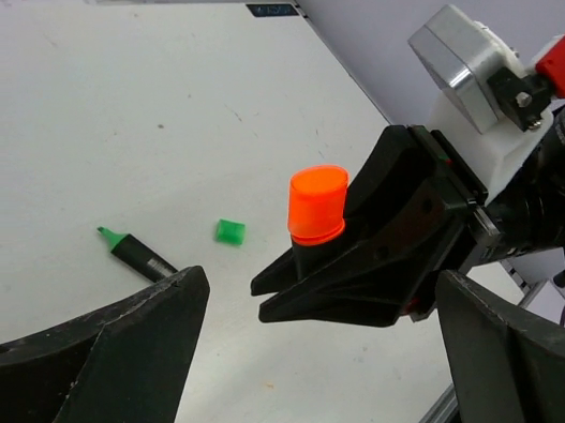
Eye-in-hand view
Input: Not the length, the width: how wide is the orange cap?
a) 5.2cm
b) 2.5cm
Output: b
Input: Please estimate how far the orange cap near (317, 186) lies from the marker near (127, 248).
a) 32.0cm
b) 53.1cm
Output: a
